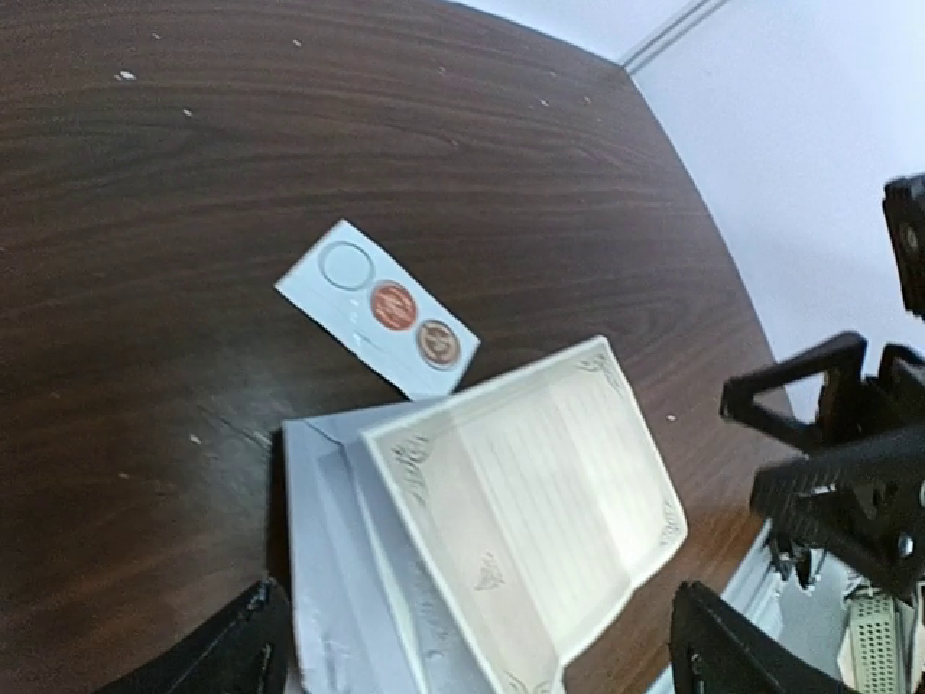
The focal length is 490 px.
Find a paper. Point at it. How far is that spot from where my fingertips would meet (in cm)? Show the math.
Where the fingertips would meet: at (480, 614), depth ≈ 9.3 cm
Paper: at (344, 282), depth ≈ 26.9 cm
Ahead = object depth - fingertip depth = 26.9 - 9.3 = 17.6 cm
Right of the fingertips ≈ -7.6 cm
Down from the fingertips ≈ -9.8 cm
Distance = sqrt(ahead^2 + right^2 + down^2) = sqrt(17.6^2 + (-7.6)^2 + (-9.8)^2) = 21.5 cm
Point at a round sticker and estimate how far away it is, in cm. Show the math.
Location: (393, 304)
Opposite edges: (375, 288), (412, 324)
Size in pixels = sqrt((412 - 375)^2 + (324 - 288)^2) = 52 px
Real size ≈ 3.1 cm
Depth = focal length * real size / size in pixels = 490 * 3.1 / 52 = 29.2 cm
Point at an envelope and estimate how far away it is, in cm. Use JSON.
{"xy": [377, 629], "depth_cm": 21.6}
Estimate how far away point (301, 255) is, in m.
0.26
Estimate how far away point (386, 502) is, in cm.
20.7
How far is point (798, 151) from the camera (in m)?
0.59
